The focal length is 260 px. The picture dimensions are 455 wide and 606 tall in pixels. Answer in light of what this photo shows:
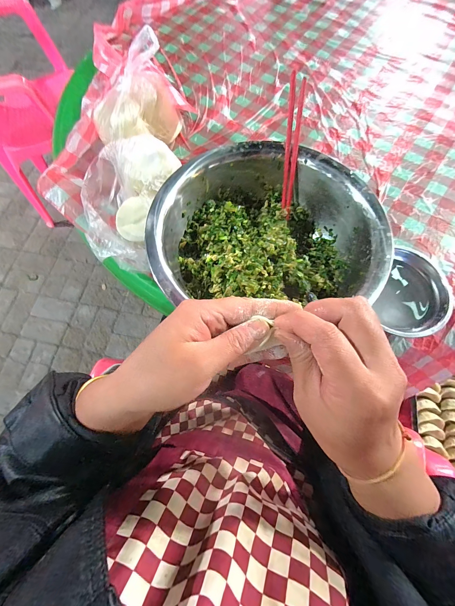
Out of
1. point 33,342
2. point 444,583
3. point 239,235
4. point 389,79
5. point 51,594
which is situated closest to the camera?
point 51,594

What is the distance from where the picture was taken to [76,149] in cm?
43.4

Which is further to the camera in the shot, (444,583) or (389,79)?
(389,79)

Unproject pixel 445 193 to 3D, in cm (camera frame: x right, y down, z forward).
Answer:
(40.3, -20.3, 47.2)

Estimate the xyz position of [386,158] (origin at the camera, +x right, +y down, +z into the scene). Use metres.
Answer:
(0.318, -0.288, 0.511)

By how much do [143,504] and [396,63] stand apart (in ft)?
3.24

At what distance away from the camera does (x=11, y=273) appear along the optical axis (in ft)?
3.83

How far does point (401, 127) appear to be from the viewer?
549mm

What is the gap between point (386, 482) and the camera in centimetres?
19.2

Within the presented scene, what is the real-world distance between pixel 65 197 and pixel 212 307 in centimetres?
39.3

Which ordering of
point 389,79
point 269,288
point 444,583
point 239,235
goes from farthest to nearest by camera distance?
point 389,79 → point 239,235 → point 269,288 → point 444,583

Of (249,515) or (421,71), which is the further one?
(421,71)

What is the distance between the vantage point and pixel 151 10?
66.4cm

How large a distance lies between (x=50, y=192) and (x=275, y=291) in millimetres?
403

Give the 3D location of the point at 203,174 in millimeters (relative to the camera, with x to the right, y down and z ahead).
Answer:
(-35, -187, 371)

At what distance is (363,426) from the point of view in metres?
0.17

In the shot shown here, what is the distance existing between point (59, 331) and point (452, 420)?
4.368 ft

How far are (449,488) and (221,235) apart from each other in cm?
36.1

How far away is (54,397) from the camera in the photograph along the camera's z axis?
231 mm

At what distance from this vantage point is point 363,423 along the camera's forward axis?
6.47 inches

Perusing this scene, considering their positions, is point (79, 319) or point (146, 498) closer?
point (146, 498)

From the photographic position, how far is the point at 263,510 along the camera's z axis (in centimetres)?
22.8

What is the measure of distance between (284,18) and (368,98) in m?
0.36
